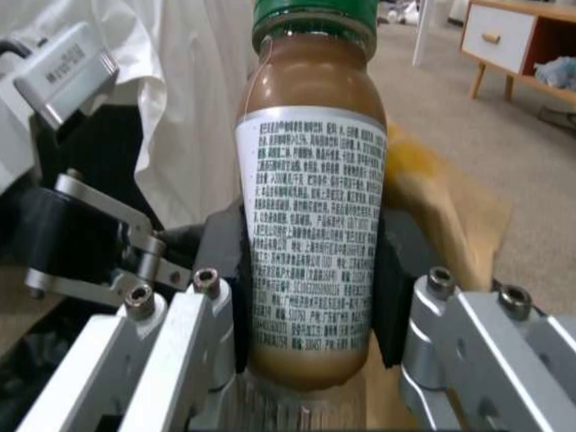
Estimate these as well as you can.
**Question:** Range to the point at column 512, row 248? Measure in metres. Reply in plain English.
**Answer:** The depth of the point at column 512, row 248 is 0.903 m.

**Question:** Find the distance between the point at column 166, row 255 and the camera. Measure in metres. Reply in plain English.
**Answer:** In this image, the depth of the point at column 166, row 255 is roughly 0.186 m.

**Question:** Tell me the distance from the camera to the point at column 191, row 211. Measure in metres. Reply in plain English.
**Answer:** Measured from the camera, the point at column 191, row 211 is 0.554 m away.

**Question:** Determine the distance from the point at column 191, row 211 to the point at column 116, row 228. Measure in metres. Reply in plain English.
**Answer:** A string stretched from the point at column 191, row 211 to the point at column 116, row 228 would measure 0.407 m.

